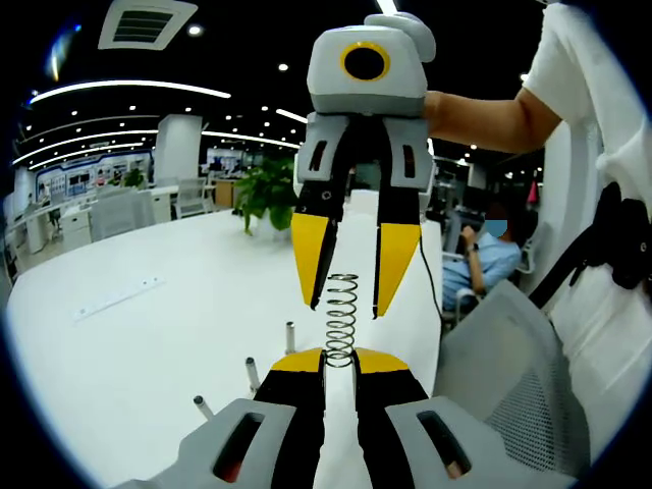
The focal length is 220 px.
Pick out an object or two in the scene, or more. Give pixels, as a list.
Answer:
- spring (341, 317)

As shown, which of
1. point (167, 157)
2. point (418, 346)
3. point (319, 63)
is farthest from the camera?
point (167, 157)

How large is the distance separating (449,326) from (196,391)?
3.704 feet

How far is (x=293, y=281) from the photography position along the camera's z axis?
0.504m

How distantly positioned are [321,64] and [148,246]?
0.814 m

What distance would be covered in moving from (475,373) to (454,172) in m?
5.793

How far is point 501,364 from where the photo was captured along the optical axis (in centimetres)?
18.4

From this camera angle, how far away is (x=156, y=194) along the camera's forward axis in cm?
190.8

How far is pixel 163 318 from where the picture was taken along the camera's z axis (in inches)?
11.50

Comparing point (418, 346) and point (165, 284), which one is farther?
point (165, 284)

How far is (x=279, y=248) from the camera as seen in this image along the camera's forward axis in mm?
697

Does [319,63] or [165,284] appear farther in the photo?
[165,284]

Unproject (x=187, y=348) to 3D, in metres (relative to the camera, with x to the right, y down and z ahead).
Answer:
(-0.225, 0.155, 0.251)

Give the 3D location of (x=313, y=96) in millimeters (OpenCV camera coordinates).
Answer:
(-14, -102, 119)

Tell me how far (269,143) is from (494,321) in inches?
264.27

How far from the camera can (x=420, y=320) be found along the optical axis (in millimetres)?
399

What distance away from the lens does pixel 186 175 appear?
4310 millimetres

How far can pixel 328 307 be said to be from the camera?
422 mm
